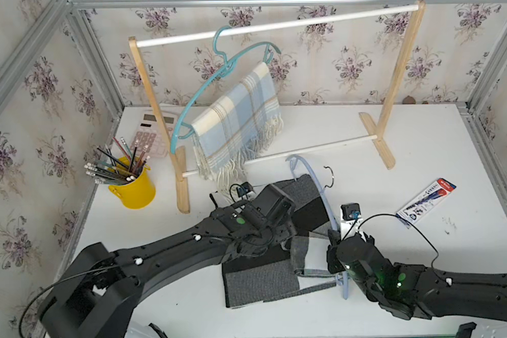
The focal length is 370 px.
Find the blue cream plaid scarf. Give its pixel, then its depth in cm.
(241, 129), 91.5 cm
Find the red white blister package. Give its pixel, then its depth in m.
(441, 188), 1.010 m
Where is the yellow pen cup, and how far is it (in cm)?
(138, 193), 92.6 cm
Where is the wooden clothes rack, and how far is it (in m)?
(380, 138), 1.129 m
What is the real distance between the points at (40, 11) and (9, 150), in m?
0.338
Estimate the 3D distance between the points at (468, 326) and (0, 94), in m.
0.975
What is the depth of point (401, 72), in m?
0.918
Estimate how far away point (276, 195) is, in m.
0.669
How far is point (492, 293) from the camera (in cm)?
50.2
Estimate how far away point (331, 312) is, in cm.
85.0
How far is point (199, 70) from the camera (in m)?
1.170
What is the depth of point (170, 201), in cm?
100.1
